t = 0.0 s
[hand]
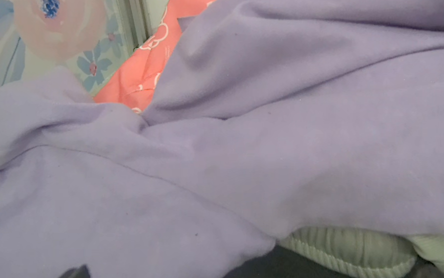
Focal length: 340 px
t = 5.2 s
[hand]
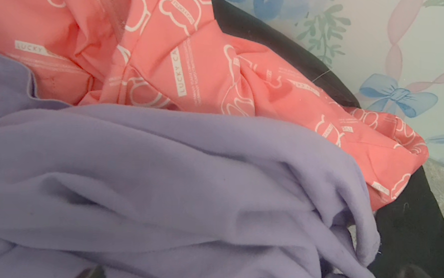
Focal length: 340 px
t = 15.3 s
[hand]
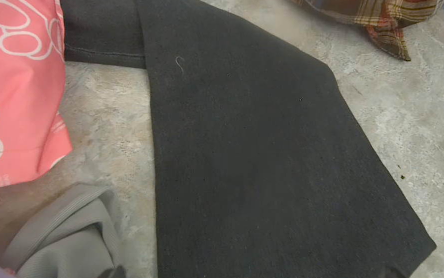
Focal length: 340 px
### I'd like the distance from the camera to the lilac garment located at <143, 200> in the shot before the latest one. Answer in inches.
7.1 inches.

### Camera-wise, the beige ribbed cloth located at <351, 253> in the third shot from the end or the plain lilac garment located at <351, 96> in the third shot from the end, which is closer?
The plain lilac garment.

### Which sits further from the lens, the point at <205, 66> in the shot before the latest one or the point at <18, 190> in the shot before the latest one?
The point at <205, 66> in the shot before the latest one.

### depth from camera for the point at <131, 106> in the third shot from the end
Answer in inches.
11.4 inches.

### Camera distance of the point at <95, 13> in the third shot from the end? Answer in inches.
18.5 inches.

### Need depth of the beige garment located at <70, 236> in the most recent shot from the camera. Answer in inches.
8.3 inches.

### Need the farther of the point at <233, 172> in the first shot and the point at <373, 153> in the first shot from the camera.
The point at <233, 172> in the first shot.

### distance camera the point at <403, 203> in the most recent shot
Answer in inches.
10.5 inches.

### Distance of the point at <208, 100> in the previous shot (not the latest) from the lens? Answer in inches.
8.8 inches.

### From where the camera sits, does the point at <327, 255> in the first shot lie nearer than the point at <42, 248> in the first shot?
Yes.

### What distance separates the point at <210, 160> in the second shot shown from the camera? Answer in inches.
7.3 inches.

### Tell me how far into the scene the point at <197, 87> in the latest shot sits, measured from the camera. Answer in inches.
11.9 inches.

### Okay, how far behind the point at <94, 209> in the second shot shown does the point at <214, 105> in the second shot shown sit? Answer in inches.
1.7 inches.

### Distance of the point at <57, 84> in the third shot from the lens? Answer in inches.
9.0 inches.

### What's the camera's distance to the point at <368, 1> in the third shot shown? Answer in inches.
13.4 inches.

